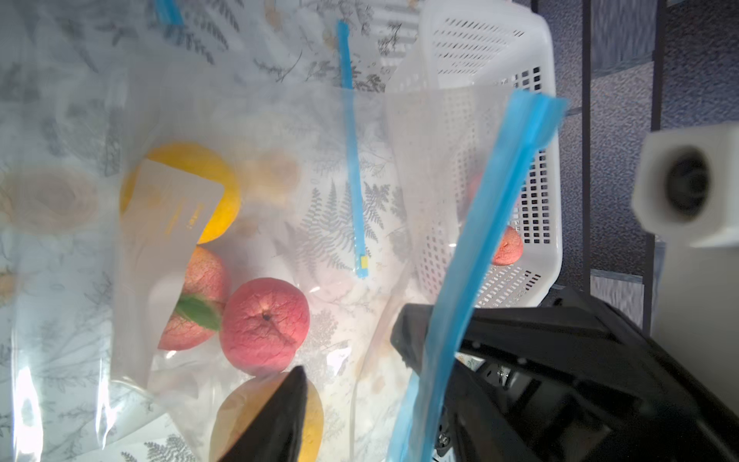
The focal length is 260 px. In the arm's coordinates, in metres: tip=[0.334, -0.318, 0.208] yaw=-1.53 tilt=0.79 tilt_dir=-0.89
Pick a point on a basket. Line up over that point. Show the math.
Basket: at (483, 42)
Going straight down, the gripper lands at: (274, 302)
Error right in the picture ≈ 0.245 m
Error up in the picture ≈ 0.254 m
Picture right, in the arm's axes = (cos(yaw), sin(yaw)) = (cos(-1.53), sin(-1.53)) = (0.041, -0.999)
Picture up, in the arm's axes = (-sin(yaw), cos(yaw)) = (0.999, 0.041)
Move = error right × picture right + error up × picture up = 0.245 × (0.041, -0.999) + 0.254 × (0.999, 0.041) = (0.264, -0.234) m
Target = tip + move = (0.334, -0.318) + (0.264, -0.234) = (0.598, -0.552) m
Distance to move = √(0.264² + (-0.234)²) = 0.353 m
Already lined up (within 0.02 m)? 0.353 ≥ 0.02, so no
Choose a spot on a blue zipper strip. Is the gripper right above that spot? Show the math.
Blue zipper strip: at (347, 95)
Going straight down, the gripper lands at: (274, 302)
Error right in the picture ≈ 0.102 m
Error up in the picture ≈ 0.184 m
Picture right, in the arm's axes = (cos(yaw), sin(yaw)) = (cos(-1.53), sin(-1.53)) = (0.041, -0.999)
Picture up, in the arm's axes = (-sin(yaw), cos(yaw)) = (0.999, 0.041)
Move = error right × picture right + error up × picture up = 0.102 × (0.041, -0.999) + 0.184 × (0.999, 0.041) = (0.188, -0.094) m
Target = tip + move = (0.334, -0.318) + (0.188, -0.094) = (0.522, -0.412) m
Distance to move = √(0.188² + (-0.094)²) = 0.210 m
Lined up (within 0.02 m)? 0.210 ≥ 0.02, so no
